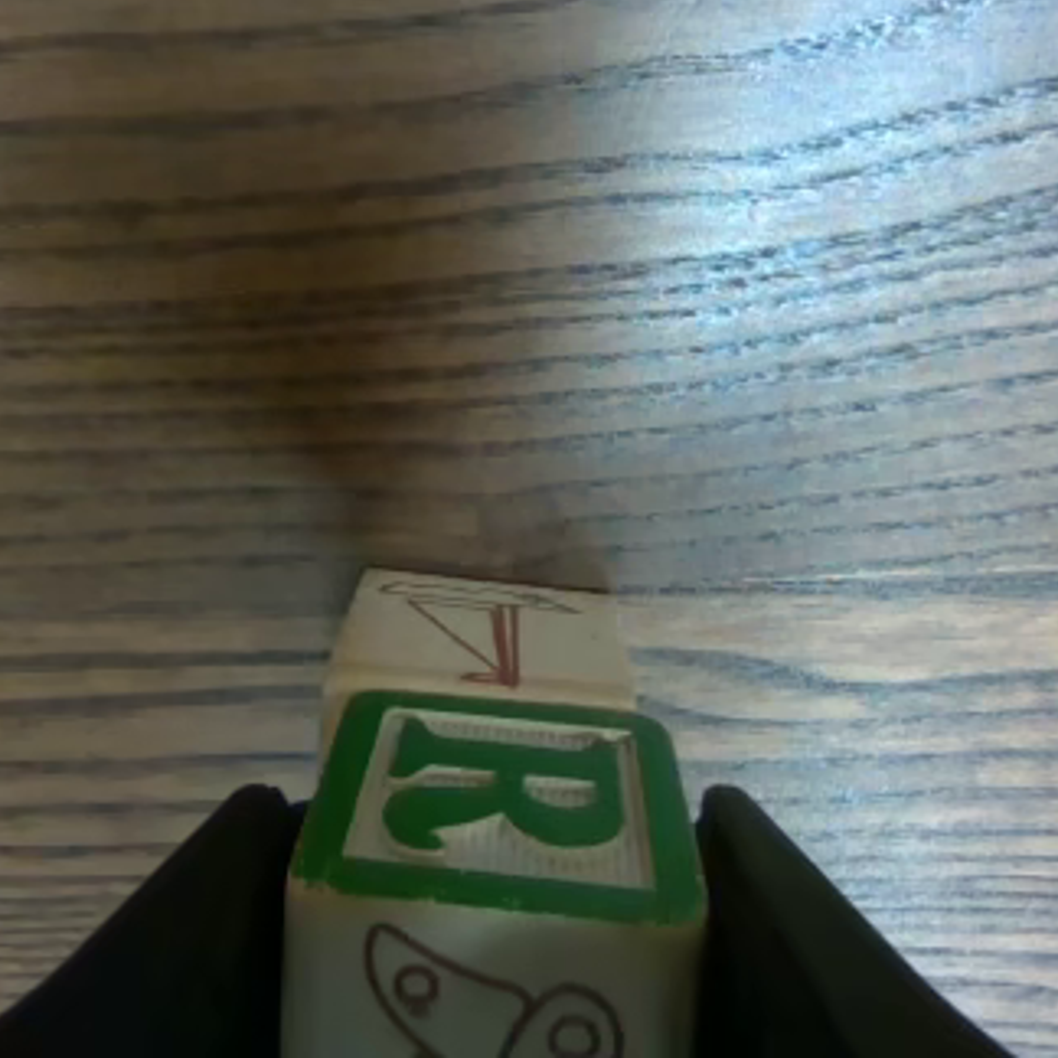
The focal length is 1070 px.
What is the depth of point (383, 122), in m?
0.116
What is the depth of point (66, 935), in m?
0.148
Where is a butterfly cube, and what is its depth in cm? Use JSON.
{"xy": [494, 880], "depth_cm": 7.6}
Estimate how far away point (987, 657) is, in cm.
12.8
